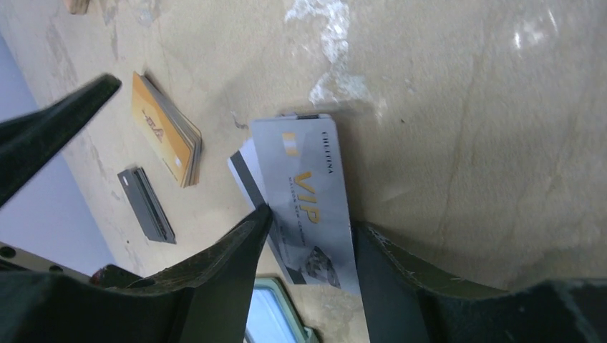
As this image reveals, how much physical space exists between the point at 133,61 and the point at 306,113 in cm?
19.4

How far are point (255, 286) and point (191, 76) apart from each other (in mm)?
161

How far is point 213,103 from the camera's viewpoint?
0.20 meters

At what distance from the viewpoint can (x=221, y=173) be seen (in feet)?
0.73

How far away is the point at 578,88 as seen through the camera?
0.08 meters

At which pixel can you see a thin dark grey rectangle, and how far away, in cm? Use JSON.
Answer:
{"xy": [147, 204], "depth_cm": 35.0}

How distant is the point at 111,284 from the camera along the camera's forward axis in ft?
0.51

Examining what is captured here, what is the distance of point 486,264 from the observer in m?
0.12

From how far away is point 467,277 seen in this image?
12.2 centimetres

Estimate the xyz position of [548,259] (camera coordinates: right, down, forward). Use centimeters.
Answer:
(7.8, 2.7, 10.0)

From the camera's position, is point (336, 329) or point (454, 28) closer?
point (454, 28)

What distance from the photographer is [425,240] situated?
0.424 ft

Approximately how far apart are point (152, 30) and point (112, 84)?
5.22 inches

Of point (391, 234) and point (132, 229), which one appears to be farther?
point (132, 229)

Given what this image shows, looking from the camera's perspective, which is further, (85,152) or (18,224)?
(18,224)

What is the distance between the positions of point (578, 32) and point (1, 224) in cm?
91.9

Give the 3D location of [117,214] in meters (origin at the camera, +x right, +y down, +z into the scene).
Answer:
(-0.316, 0.063, 0.507)

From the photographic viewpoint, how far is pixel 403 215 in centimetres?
13.2

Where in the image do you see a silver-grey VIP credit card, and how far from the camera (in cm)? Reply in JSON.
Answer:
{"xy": [308, 193], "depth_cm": 14.7}
